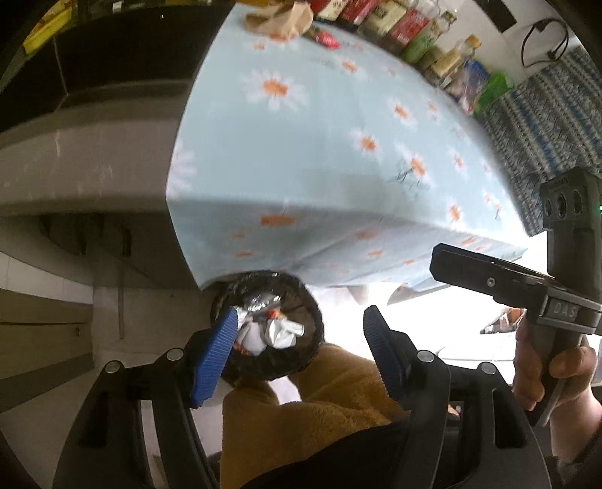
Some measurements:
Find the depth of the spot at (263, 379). 0.422 m
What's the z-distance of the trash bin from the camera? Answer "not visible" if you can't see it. 0.478 m
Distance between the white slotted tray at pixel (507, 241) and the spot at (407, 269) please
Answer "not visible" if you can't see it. not visible
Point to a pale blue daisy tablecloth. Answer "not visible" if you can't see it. (339, 151)
